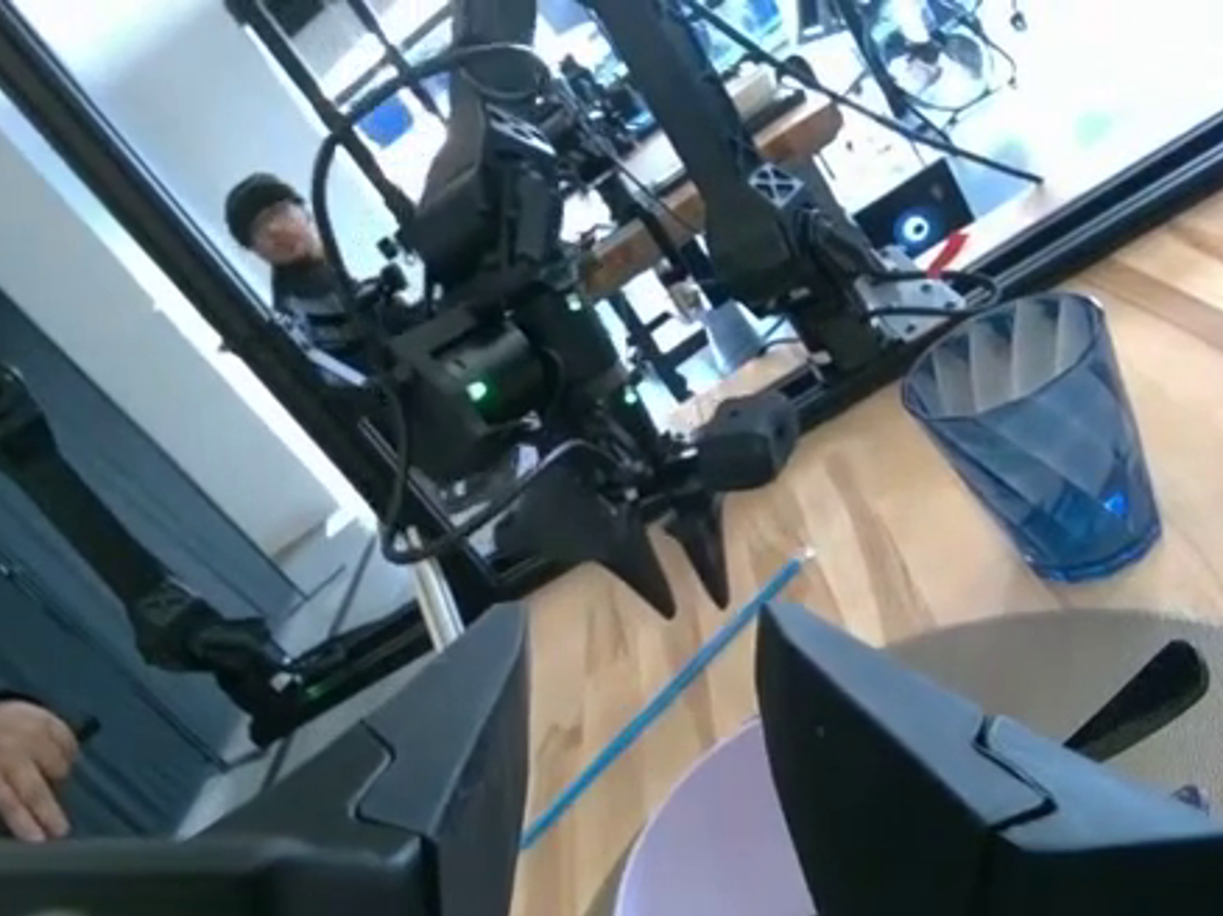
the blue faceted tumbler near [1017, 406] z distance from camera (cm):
37.1
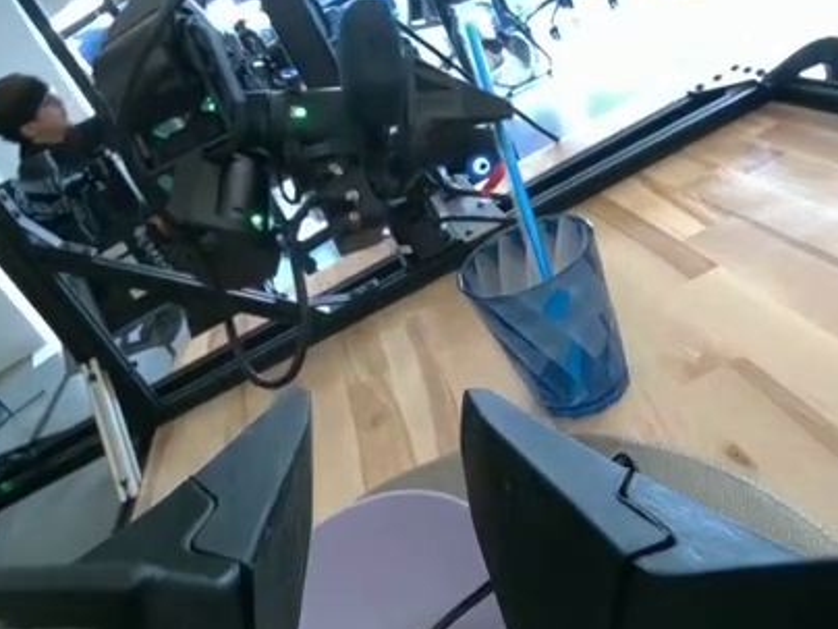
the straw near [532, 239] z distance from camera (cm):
42.5
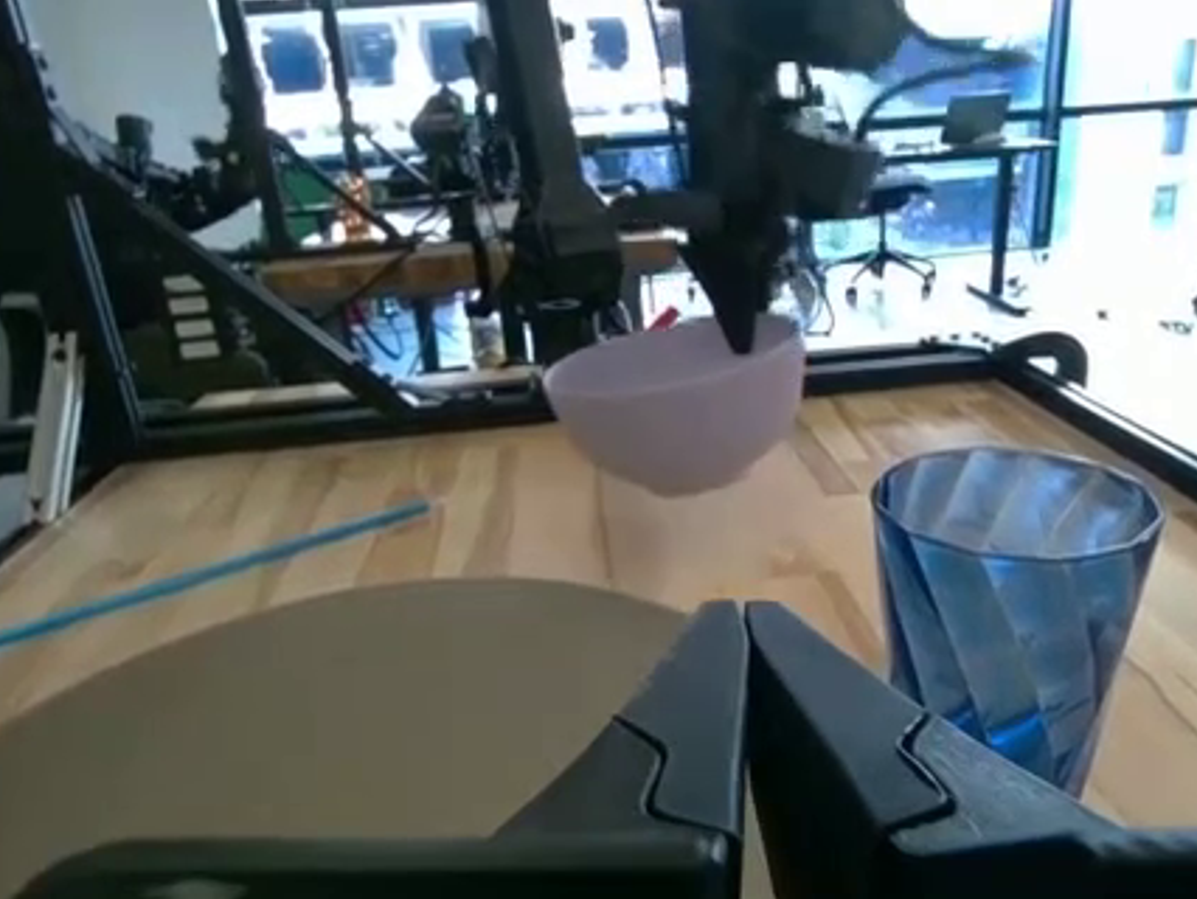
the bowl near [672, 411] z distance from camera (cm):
46.5
